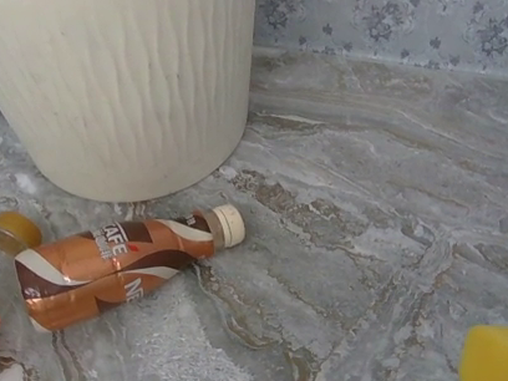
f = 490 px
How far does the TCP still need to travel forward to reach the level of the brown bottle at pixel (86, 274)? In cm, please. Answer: 19.0 centimeters along the approach axis.
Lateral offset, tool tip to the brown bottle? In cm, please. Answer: My estimate is 8.6 centimeters left.
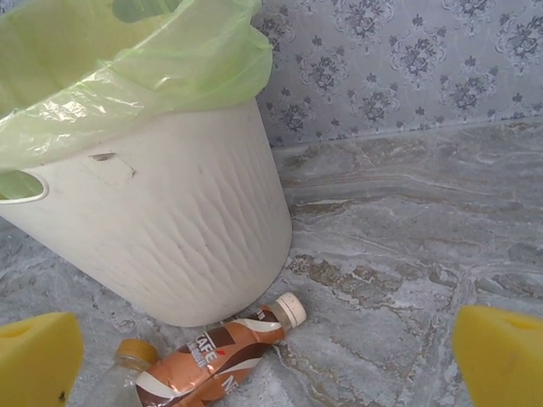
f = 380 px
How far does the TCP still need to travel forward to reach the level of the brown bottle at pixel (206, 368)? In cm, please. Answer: 15.8 centimeters along the approach axis.
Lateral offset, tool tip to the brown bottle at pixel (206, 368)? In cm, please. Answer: My estimate is 4.9 centimeters left.
